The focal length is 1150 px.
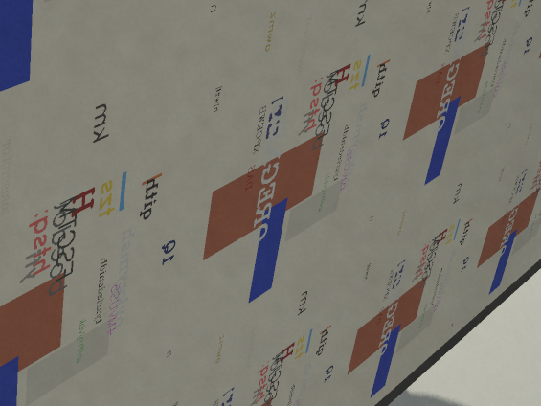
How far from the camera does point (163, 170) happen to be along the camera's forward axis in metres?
0.31

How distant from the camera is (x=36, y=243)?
27.8 centimetres

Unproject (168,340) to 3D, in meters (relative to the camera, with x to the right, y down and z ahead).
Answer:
(-0.032, 0.042, 0.352)

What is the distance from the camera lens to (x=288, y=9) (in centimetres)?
32.5

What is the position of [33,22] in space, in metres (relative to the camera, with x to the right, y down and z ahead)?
(-0.051, -0.039, 0.243)

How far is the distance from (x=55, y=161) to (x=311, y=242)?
0.15 meters

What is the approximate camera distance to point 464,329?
0.61 meters

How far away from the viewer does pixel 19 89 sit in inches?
9.79

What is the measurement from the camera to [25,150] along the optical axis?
0.851 feet

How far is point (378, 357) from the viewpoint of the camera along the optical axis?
1.695 ft

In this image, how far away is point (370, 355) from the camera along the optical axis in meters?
0.51

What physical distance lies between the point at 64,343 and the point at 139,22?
3.58 inches

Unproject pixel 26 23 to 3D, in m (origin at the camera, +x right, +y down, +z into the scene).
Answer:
(-0.052, -0.038, 0.241)

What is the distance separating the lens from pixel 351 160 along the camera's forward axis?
403mm
